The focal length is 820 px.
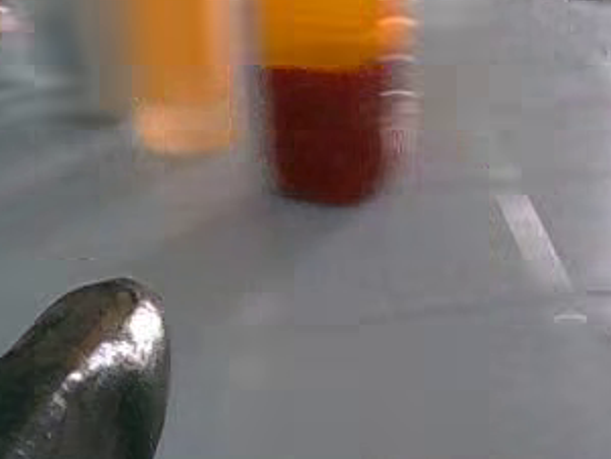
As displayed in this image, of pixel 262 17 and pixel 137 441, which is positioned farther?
pixel 262 17

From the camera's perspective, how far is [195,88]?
0.408 m

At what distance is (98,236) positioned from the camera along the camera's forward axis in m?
0.333

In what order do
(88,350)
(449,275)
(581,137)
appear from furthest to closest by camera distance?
(581,137)
(449,275)
(88,350)

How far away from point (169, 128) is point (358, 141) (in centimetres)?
11.9

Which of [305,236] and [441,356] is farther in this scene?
[305,236]

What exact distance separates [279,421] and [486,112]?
0.288 metres

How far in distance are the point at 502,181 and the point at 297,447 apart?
197 millimetres

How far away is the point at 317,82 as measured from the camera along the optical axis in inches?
13.16

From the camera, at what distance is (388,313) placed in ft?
0.862

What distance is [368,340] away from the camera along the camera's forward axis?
0.249m

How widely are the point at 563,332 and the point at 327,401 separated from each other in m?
0.078

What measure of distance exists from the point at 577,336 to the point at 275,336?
9.3cm

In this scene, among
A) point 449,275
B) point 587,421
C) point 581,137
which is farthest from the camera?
point 581,137

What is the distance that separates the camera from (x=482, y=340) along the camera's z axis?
0.244m

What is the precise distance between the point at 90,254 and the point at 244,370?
107mm

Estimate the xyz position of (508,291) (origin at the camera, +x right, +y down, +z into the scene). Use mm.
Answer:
(68, 21, 272)

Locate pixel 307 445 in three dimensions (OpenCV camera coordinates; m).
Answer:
(0.001, 0.054, 0.204)

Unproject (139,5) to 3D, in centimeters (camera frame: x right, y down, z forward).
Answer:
(-7.8, -10.5, 40.0)

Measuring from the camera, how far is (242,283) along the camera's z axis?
0.289m

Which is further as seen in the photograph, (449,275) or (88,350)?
(449,275)

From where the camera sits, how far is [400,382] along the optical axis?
22.7cm

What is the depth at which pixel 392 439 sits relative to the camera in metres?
0.204
